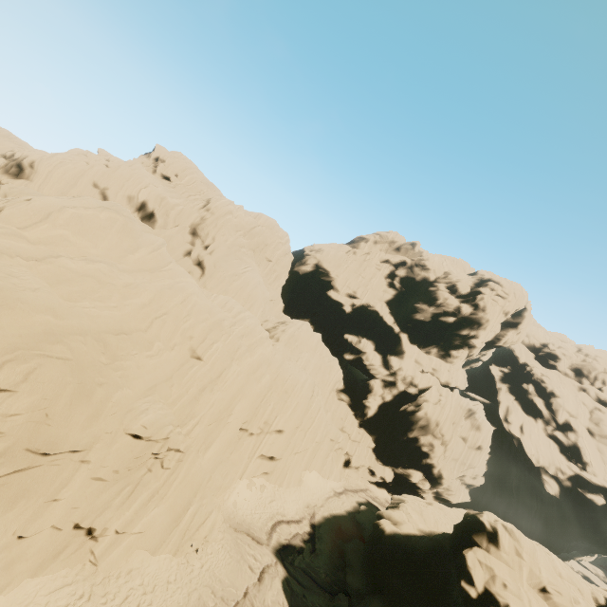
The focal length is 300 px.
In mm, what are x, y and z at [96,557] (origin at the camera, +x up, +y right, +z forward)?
(-12931, -10562, 15469)

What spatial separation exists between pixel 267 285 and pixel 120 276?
30.3 meters

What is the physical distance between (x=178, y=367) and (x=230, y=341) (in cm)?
496

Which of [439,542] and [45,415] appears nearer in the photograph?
[45,415]

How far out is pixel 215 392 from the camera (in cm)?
2294

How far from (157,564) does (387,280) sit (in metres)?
50.9

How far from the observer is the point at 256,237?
158ft

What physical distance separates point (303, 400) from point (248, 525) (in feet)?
38.0

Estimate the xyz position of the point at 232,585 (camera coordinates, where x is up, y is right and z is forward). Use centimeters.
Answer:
(-1707, -427, 1836)

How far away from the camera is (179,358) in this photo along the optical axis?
23734 mm

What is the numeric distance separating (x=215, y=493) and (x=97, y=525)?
8.73 m

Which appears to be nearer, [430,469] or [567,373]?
[430,469]

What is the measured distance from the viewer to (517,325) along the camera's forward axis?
51.4 metres

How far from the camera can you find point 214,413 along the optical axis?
22.5m

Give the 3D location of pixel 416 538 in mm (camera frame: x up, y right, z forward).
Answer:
(-17753, 8572, 22953)

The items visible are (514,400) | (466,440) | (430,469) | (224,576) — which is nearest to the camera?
(224,576)

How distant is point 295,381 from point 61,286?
22.2 m

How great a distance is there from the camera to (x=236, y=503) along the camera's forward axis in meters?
24.4

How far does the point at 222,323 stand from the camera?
88.6ft

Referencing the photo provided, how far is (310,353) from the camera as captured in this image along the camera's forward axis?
4262 centimetres

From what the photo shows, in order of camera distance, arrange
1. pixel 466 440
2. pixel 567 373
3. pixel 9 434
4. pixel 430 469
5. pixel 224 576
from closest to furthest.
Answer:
pixel 9 434, pixel 224 576, pixel 430 469, pixel 466 440, pixel 567 373

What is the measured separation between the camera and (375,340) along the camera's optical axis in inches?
1976

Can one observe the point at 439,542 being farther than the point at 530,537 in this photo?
No
